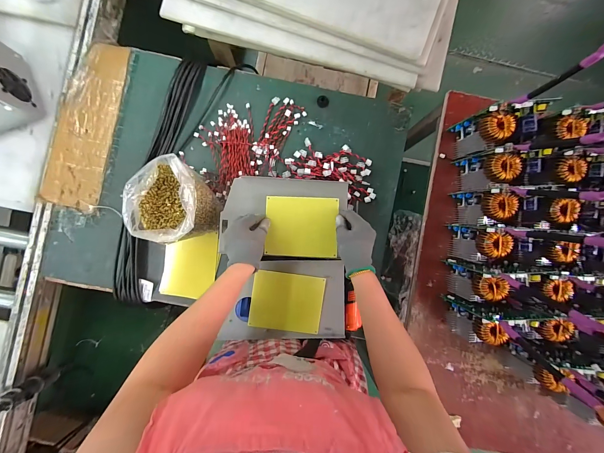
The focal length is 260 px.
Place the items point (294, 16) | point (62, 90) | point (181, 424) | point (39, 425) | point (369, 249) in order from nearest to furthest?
point (181, 424), point (369, 249), point (294, 16), point (62, 90), point (39, 425)

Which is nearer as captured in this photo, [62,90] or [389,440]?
[389,440]

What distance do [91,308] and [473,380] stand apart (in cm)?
161.2

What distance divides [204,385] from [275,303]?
0.29m

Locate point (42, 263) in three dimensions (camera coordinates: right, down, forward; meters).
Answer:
(-0.621, 0.088, 0.623)

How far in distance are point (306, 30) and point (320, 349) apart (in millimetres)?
686

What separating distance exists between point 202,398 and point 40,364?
737 millimetres

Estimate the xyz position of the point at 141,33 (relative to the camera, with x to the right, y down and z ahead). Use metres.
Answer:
(-0.456, -0.549, 0.739)

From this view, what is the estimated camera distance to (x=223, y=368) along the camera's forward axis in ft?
1.60

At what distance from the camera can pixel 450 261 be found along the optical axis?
1.918ft

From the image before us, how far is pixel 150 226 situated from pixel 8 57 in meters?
0.52

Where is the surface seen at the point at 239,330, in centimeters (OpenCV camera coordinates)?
(-13.6, 22.5, 56.5)

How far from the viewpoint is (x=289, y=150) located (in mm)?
656

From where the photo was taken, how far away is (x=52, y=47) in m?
0.63

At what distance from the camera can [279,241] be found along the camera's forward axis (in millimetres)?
555

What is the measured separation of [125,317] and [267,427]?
1480mm

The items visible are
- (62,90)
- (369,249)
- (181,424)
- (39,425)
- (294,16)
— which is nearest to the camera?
(181,424)

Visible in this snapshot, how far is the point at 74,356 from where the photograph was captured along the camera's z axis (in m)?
1.29

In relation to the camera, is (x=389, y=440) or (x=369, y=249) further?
(x=369, y=249)

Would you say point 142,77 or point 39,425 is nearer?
point 142,77

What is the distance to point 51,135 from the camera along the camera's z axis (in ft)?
2.07

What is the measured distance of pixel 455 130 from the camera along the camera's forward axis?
583 millimetres

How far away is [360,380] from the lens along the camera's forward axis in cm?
53.1
